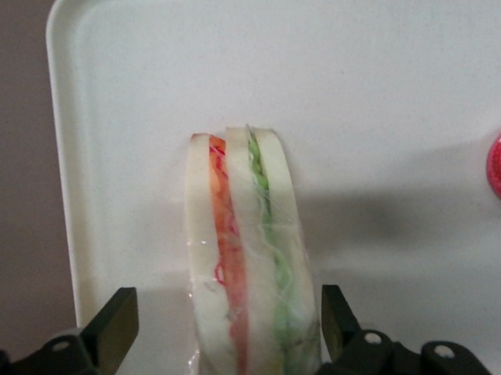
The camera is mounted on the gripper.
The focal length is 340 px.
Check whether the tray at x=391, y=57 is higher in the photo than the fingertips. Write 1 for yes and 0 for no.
1
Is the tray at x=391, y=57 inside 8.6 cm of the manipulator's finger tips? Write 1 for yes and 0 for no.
0
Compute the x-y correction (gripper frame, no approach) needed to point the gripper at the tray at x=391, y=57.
Right: 0.086 m and up: 0.107 m
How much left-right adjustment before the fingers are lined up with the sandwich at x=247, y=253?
Right: 0.010 m
